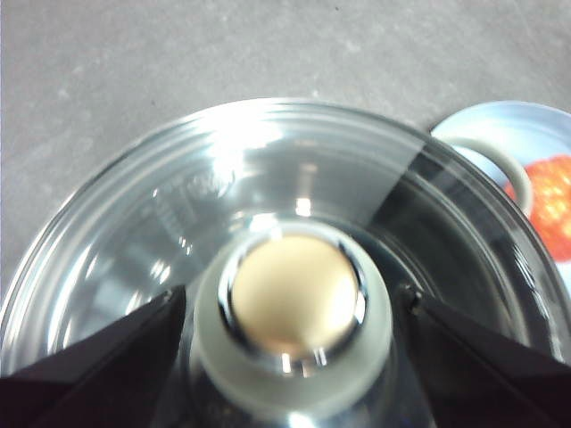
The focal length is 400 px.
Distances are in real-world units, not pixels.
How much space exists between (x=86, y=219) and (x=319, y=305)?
0.431 ft

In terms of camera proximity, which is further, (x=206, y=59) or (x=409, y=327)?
(x=206, y=59)

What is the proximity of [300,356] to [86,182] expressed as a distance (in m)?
0.148

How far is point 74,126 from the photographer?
0.383 meters

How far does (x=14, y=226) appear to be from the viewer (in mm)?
342

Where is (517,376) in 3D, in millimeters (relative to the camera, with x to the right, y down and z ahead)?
(43, 31, 77)

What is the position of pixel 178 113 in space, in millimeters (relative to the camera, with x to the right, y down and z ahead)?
(-108, -97, 389)

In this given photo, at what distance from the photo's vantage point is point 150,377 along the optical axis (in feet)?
0.346

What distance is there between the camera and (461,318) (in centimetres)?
10.3

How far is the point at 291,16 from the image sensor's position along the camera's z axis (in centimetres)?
44.7

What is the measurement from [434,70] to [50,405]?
1.419 feet

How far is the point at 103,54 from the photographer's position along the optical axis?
0.421m

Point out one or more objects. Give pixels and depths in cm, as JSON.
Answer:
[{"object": "knob", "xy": [294, 308], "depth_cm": 12.6}]

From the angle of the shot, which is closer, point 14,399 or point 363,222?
point 14,399

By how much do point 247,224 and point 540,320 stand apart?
0.536ft

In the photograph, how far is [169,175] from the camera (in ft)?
0.716

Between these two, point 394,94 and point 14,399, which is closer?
point 14,399

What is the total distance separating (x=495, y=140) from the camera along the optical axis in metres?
0.377
